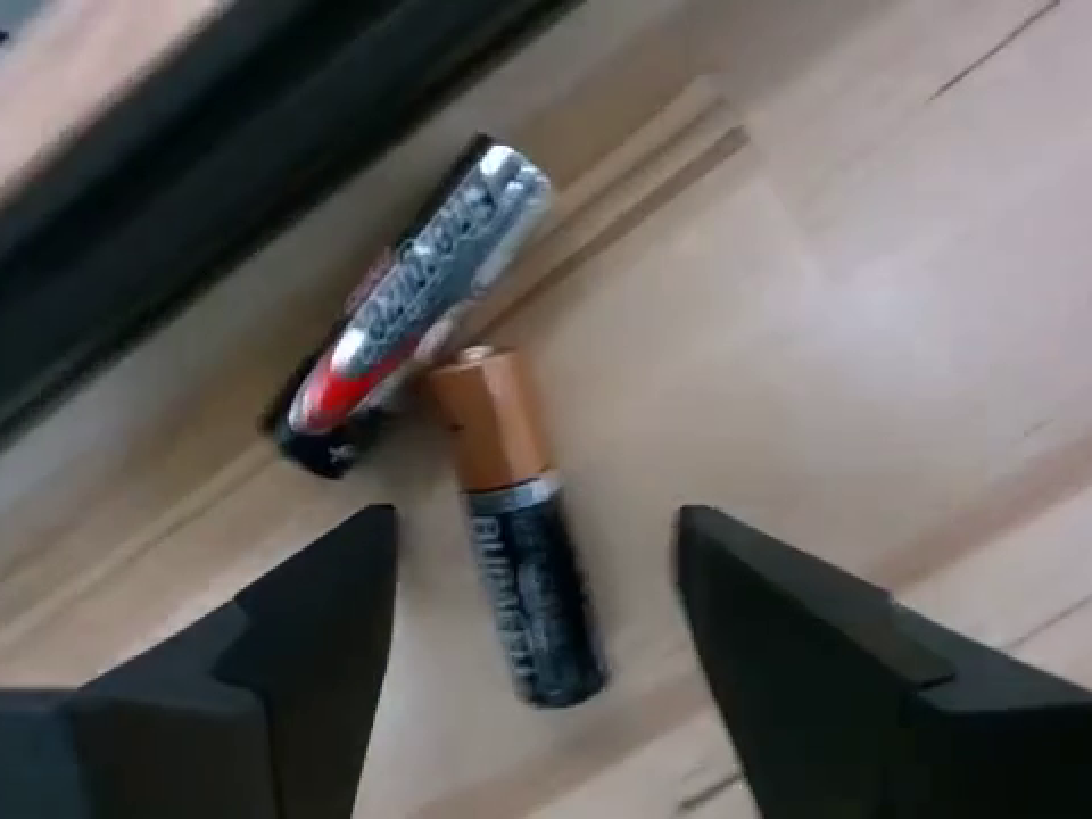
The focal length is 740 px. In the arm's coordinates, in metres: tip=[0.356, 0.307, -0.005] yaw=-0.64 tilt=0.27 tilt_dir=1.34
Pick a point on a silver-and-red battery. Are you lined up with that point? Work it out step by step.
Silver-and-red battery: at (410, 296)
Going straight down, the gripper lands at: (550, 543)
Gap right in the image ~ -0.016 m
Gap up in the image ~ 0.034 m
Image right, in the arm's axes = (cos(yaw), sin(yaw)) = (cos(-0.64), sin(-0.64)) = (0.802, -0.597)
Image up, in the arm's axes = (-sin(yaw), cos(yaw)) = (0.597, 0.802)
Move = gap right * image right + gap up * image up = -0.016 * (0.802, -0.597) + 0.034 * (0.597, 0.802) = (0.007, 0.037) m
Target = tip + move = (0.356, 0.307) + (0.007, 0.037) = (0.363, 0.344) m
Length of the move = sqrt(0.007**2 + 0.037**2) = 0.038 m
Lined up (within 0.02 m)? 0.038 >= 0.02, so no
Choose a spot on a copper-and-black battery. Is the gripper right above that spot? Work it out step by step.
Copper-and-black battery: at (513, 547)
Going straight down, the gripper lands at: (550, 543)
Gap right in the image ~ -0.004 m
Gap up in the image ~ 0.003 m
Image right, in the arm's axes = (cos(yaw), sin(yaw)) = (cos(-0.64), sin(-0.64)) = (0.802, -0.597)
Image up, in the arm's axes = (-sin(yaw), cos(yaw)) = (0.597, 0.802)
Move = gap right * image right + gap up * image up = -0.004 * (0.802, -0.597) + 0.003 * (0.597, 0.802) = (-0.001, 0.005) m
Target = tip + move = (0.356, 0.307) + (-0.001, 0.005) = (0.355, 0.312) m
Length of the move = sqrt((-0.001)**2 + 0.005**2) = 0.005 m
Lined up (within 0.02 m)? 0.005 < 0.02, so yes
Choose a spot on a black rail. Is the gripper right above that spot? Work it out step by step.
Black rail: at (92, 228)
Going straight down, the gripper lands at: (550, 543)
Gap right in the image ~ -0.059 m
Gap up in the image ~ 0.044 m
Image right, in the arm's axes = (cos(yaw), sin(yaw)) = (cos(-0.64), sin(-0.64)) = (0.802, -0.597)
Image up, in the arm's axes = (-sin(yaw), cos(yaw)) = (0.597, 0.802)
Move = gap right * image right + gap up * image up = -0.059 * (0.802, -0.597) + 0.044 * (0.597, 0.802) = (-0.021, 0.071) m
Target = tip + move = (0.356, 0.307) + (-0.021, 0.071) = (0.335, 0.378) m
Length of the move = sqrt((-0.021)**2 + 0.071**2) = 0.074 m
Lined up (within 0.02 m)? 0.074 >= 0.02, so no
